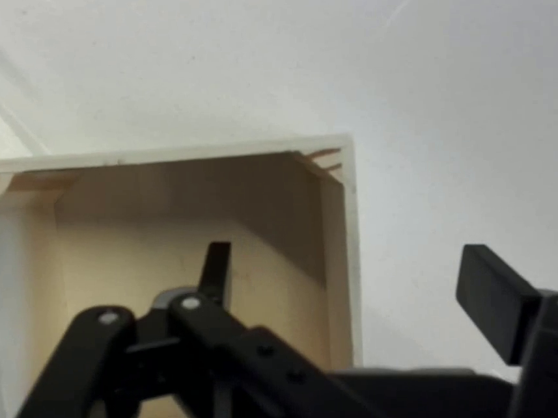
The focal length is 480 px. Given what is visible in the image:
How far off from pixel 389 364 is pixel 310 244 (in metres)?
0.070

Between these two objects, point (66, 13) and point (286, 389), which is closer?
point (286, 389)

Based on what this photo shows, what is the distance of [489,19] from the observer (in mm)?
218

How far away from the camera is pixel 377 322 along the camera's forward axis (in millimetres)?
231

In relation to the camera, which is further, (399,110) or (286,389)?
(399,110)

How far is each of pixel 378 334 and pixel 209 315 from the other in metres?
0.140

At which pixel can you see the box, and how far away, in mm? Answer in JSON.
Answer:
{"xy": [128, 253], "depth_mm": 223}

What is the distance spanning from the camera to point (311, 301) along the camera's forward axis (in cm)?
22.9

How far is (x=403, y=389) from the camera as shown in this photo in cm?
9.2

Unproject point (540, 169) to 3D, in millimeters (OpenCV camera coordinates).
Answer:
(120, -18, 226)

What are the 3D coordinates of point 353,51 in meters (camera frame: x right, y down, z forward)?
(0.033, -0.071, 0.217)

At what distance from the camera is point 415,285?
230 mm

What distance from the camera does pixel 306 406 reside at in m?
0.077

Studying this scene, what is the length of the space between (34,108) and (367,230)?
6.43 inches

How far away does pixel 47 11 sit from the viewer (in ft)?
0.684

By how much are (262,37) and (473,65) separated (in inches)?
3.77

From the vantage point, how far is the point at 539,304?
125mm

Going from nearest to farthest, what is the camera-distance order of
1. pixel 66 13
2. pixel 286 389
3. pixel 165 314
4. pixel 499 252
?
pixel 286 389 < pixel 165 314 < pixel 66 13 < pixel 499 252
